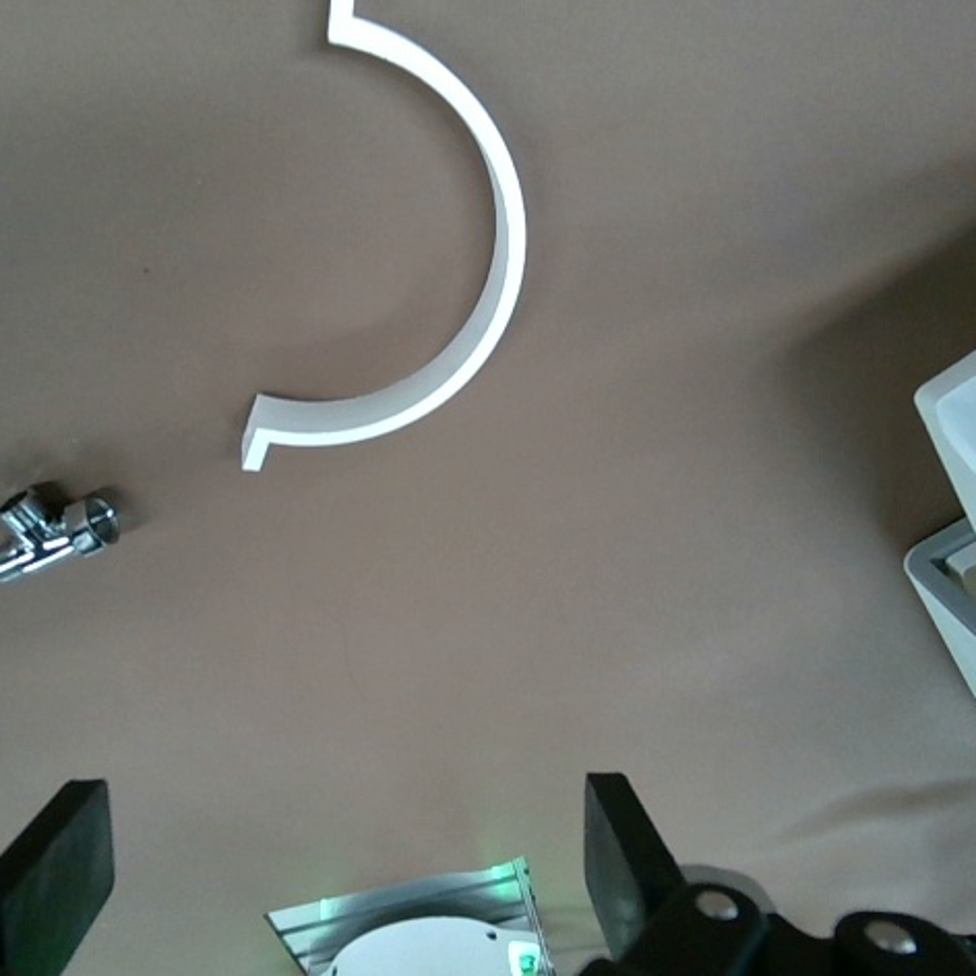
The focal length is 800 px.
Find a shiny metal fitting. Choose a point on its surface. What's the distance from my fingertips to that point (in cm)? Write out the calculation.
Where the fingertips would meet: at (353, 793), depth ≈ 16.4 cm
Shiny metal fitting: at (50, 532), depth ≈ 35.7 cm
Ahead = object depth - fingertip depth = 35.7 - 16.4 = 19.3 cm
Right of the fingertips ≈ -14.7 cm
Down from the fingertips ≈ -4.4 cm
Total distance = sqrt(ahead^2 + right^2 + down^2) = sqrt(19.3^2 + (-14.7)^2 + (-4.4)^2) = 24.7 cm
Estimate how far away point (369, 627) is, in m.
0.430
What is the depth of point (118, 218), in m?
0.300
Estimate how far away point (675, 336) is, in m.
0.352
